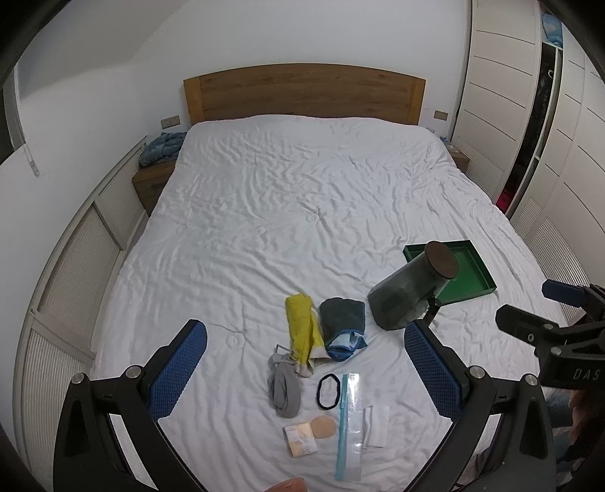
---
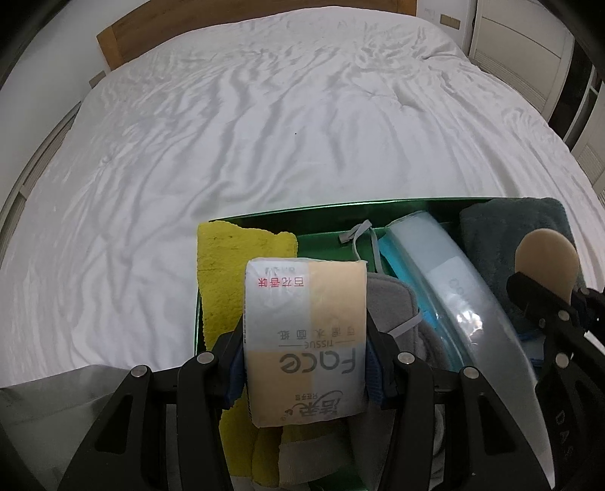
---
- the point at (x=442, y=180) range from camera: 19 cm
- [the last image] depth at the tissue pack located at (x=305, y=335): 9 cm
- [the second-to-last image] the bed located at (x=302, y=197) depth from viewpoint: 85 cm
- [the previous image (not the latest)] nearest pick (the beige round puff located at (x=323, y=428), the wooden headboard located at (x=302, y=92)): the beige round puff
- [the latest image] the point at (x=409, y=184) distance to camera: 19 cm
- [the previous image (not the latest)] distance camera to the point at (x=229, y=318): 53 cm
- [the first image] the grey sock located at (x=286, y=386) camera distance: 41 cm
